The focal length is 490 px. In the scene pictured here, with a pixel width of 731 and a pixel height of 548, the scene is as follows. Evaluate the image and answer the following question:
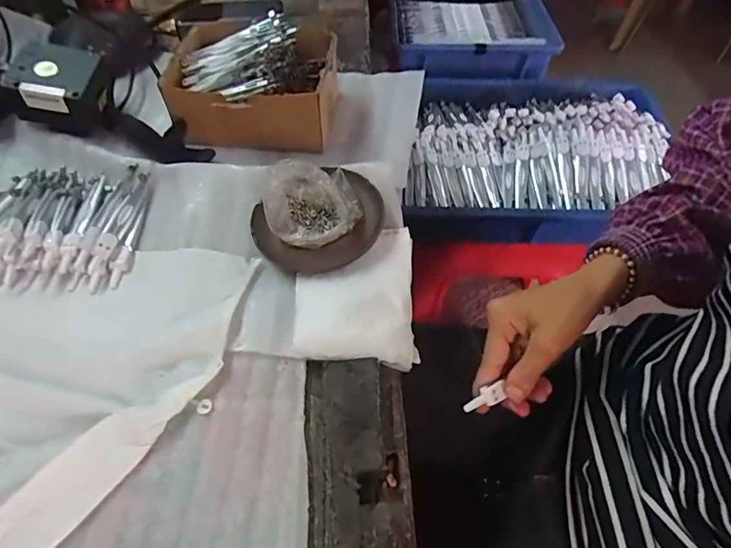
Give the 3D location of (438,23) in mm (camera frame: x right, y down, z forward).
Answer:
(133, -456, 886)

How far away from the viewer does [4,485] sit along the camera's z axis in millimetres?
312

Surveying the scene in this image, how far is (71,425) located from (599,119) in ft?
2.268

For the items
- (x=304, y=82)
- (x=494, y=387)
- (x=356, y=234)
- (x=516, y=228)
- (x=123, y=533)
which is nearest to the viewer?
(x=123, y=533)

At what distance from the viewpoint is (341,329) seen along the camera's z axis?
1.204ft

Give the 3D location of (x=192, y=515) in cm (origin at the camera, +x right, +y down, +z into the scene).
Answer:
(-10.9, 15.2, 30.6)

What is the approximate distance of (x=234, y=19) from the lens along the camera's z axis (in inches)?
20.95

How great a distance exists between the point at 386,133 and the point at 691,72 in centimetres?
170.6

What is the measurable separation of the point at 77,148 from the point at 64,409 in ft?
0.881

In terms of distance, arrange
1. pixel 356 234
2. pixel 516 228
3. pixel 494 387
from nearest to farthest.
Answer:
pixel 494 387
pixel 356 234
pixel 516 228

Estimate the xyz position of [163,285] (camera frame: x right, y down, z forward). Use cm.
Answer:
(-16.6, 1.0, 40.0)

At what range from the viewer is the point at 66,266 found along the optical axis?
1.315 ft

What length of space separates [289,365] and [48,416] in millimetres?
168

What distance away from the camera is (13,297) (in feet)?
1.269

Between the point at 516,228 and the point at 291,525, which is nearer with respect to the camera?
the point at 291,525

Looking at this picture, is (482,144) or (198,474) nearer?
(198,474)

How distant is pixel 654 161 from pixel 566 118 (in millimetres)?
125

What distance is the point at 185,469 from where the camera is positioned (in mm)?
322

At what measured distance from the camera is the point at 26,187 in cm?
44.0

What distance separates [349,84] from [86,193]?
11.99 inches

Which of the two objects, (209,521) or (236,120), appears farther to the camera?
(236,120)

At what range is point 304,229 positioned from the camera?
42.9 cm

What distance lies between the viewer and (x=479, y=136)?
67.2 cm
